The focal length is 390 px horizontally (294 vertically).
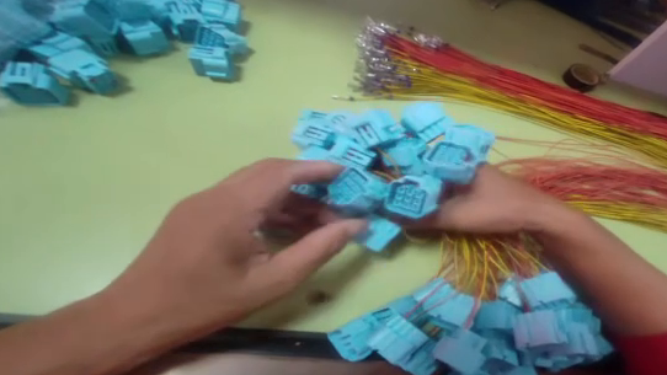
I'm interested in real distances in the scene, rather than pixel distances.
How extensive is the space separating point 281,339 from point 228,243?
0.428 ft

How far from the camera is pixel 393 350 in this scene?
0.223 m

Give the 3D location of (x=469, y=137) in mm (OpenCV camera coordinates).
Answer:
(83, -42, 232)

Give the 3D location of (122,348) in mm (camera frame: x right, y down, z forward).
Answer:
(-84, 92, 206)

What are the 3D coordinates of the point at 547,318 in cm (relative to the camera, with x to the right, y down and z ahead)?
(12.7, 10.8, 21.1)

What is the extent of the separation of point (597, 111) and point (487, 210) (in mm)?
296

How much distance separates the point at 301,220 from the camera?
274 mm

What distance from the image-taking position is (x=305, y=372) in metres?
0.277

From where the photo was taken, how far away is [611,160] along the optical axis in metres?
0.366

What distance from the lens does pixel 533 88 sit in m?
0.402

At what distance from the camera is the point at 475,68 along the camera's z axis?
1.353 ft

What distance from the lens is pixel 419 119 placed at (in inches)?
10.07

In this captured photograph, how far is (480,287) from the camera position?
0.884 feet

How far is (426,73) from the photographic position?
0.397m

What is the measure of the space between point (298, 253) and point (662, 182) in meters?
0.405
